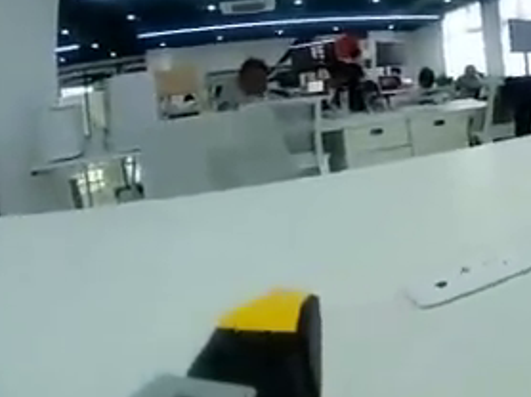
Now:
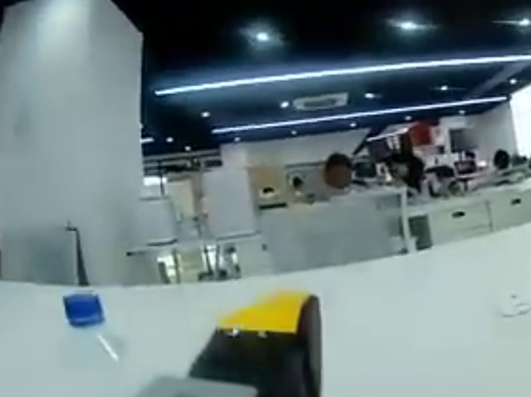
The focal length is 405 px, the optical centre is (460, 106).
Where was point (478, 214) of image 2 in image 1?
[397, 133]
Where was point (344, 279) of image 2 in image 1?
[224, 209]
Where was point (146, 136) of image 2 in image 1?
[68, 43]
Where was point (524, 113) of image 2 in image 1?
[455, 34]
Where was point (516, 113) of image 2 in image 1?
[447, 33]
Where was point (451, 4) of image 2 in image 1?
out of view
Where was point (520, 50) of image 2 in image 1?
out of view
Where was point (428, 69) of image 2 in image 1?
out of view
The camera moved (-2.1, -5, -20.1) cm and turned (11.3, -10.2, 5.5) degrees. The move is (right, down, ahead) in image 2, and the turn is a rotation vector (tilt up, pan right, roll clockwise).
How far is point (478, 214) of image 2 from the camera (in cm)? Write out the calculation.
Match in image 1: (397, 133)
Lens distortion: small
Without the rotation = (397, 133) rotated by (-11.3, 10.2, -5.5) degrees = (476, 217)
Shift in y = 217 - 214 = 3 px, too small to triangulate
Estimated depth ≈ 247.2 cm
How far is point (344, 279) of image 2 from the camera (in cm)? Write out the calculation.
Match in image 1: (224, 209)
Lens distortion: too large to triangulate
Estimated depth ≈ 81.0 cm
